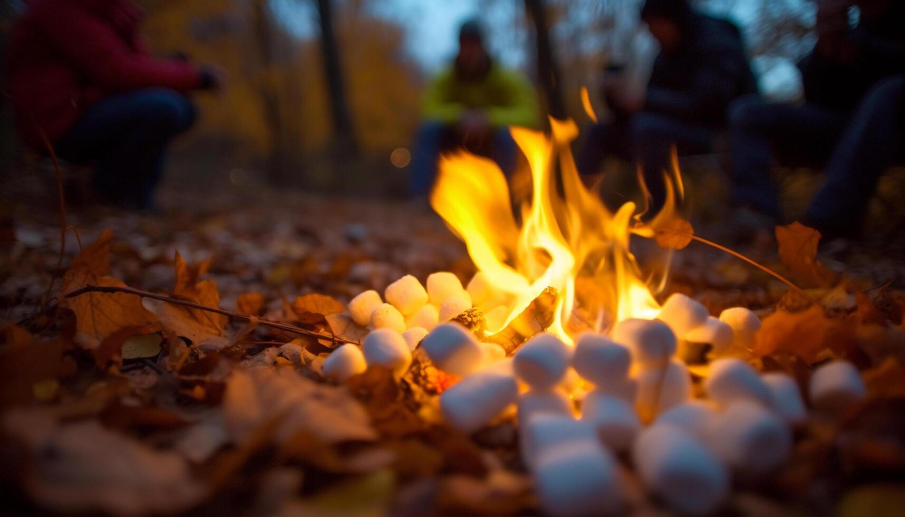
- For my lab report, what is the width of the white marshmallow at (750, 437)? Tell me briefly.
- It's about 24 mm across.
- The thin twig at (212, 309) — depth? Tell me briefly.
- 312 mm.
